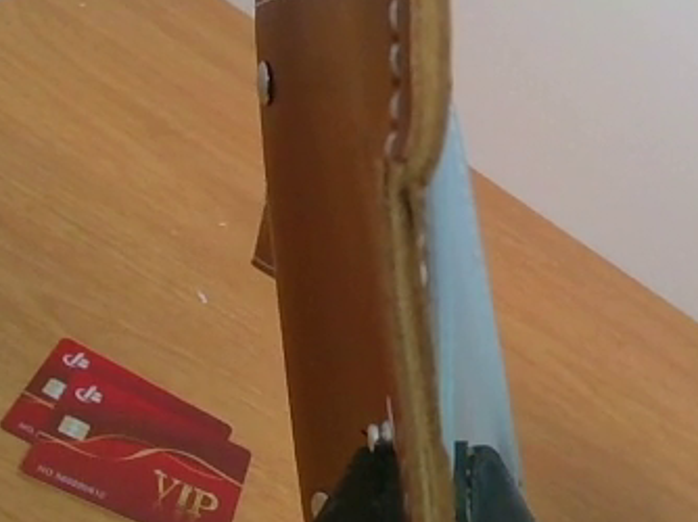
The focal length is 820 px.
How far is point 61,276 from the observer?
392 millimetres

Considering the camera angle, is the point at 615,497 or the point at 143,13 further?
the point at 143,13

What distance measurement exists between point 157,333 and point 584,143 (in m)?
0.41

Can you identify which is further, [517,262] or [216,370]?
[517,262]

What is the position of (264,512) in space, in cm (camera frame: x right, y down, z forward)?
(-3.6, 10.8, 36.5)

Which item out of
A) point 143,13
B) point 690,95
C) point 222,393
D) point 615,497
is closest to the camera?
point 222,393

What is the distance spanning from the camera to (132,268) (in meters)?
0.42

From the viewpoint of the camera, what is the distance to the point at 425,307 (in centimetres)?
7.4

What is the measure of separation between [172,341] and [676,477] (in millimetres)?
354

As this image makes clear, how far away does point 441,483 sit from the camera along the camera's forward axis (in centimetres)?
7.4

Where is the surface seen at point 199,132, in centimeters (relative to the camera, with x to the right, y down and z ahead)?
(-9.3, -8.1, 52.1)

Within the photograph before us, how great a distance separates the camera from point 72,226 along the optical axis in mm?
416

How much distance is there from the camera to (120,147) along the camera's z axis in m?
0.47

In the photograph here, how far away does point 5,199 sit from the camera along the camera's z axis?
1.329 feet

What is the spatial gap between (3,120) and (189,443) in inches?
7.98

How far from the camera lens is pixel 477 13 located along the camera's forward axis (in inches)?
24.33

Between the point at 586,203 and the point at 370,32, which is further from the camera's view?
the point at 586,203

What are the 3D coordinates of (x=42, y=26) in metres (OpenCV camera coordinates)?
(-0.188, -0.145, 0.511)

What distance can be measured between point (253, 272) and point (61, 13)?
220 millimetres

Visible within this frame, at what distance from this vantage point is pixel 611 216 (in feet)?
2.27

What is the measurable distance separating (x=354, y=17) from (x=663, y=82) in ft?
1.96

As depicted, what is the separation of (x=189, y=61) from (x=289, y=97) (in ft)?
1.56

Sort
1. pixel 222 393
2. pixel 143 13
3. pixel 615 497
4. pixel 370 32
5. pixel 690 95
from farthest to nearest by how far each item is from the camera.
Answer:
pixel 690 95 → pixel 143 13 → pixel 615 497 → pixel 222 393 → pixel 370 32
